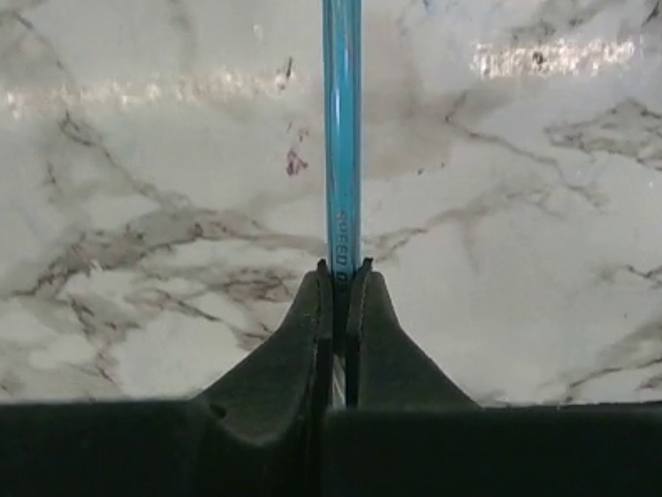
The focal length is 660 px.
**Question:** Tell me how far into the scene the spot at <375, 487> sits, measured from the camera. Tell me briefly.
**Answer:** I'd say 3.3 cm.

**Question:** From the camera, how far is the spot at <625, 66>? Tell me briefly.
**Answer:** Roughly 18.7 cm.

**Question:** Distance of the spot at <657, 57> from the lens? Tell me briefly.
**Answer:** Its depth is about 18.5 cm.

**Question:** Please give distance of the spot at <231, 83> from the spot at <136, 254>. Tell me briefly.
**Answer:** My estimate is 7.2 cm.

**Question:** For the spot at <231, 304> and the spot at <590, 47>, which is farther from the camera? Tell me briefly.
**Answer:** The spot at <231, 304> is the more distant one.

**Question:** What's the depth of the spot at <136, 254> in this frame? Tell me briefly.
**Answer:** It's 23.4 cm away.

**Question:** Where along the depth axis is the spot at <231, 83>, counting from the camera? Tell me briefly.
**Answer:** Somewhere near 19.9 cm.

